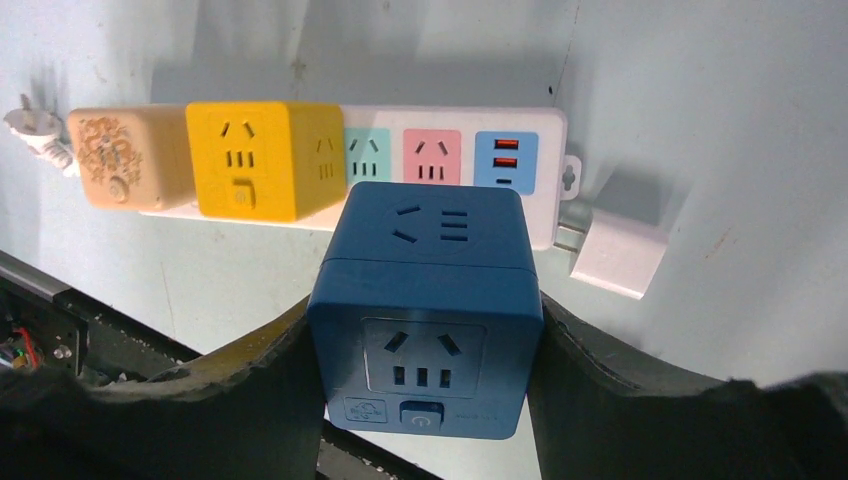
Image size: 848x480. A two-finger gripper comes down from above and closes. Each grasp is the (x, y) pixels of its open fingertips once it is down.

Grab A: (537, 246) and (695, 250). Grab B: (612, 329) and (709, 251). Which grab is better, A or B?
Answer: A

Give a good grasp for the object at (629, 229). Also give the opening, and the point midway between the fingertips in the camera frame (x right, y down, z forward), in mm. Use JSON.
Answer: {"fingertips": [[561, 230], [666, 264]], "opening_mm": 65, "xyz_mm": [112, 4, 260]}

